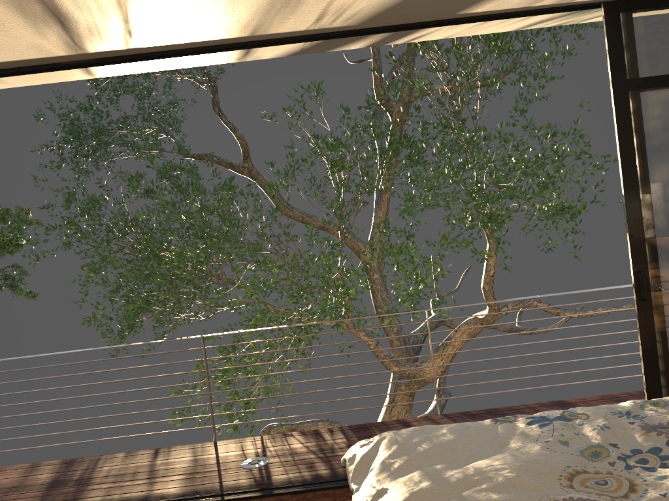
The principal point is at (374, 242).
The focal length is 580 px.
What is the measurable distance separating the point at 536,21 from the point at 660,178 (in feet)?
4.11

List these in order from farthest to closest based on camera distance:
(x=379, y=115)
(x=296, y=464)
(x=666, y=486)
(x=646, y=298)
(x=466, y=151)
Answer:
(x=379, y=115), (x=466, y=151), (x=296, y=464), (x=646, y=298), (x=666, y=486)

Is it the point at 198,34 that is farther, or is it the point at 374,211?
the point at 374,211

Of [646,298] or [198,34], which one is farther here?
[646,298]

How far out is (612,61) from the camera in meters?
3.15

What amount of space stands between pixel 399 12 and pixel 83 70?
201 cm

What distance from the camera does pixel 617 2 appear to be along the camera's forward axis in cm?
314

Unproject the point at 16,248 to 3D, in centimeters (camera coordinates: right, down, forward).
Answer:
(-1224, 22, 1969)

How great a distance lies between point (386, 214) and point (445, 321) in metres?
2.99

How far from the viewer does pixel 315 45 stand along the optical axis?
3542 mm

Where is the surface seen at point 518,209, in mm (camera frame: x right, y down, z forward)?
(1515, -340, 6094)

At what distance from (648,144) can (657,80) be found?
35cm

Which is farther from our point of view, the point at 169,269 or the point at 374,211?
the point at 374,211

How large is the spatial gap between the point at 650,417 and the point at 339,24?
2.29m

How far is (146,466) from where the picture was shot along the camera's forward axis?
12.6ft

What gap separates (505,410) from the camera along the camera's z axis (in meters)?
4.10

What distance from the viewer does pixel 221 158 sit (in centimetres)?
1126

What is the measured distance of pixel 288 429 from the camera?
39.3 feet

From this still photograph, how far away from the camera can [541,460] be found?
1.80 m

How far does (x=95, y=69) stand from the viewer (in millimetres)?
3508

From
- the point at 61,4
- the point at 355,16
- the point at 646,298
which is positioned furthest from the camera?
the point at 646,298

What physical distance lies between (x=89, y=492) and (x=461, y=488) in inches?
110

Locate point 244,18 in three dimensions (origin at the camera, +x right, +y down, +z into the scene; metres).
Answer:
(-0.59, -1.01, 2.60)
